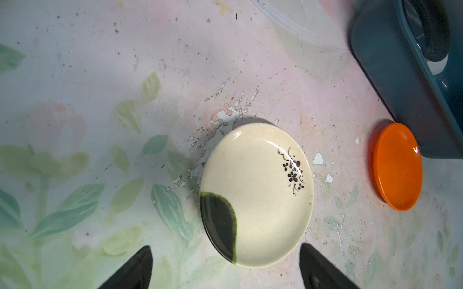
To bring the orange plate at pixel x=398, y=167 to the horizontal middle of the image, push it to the left.
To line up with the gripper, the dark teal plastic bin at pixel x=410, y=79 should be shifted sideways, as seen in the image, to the left.
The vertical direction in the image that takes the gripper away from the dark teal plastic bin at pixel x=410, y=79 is down.
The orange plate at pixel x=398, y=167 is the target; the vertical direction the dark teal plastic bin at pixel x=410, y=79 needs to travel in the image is down.
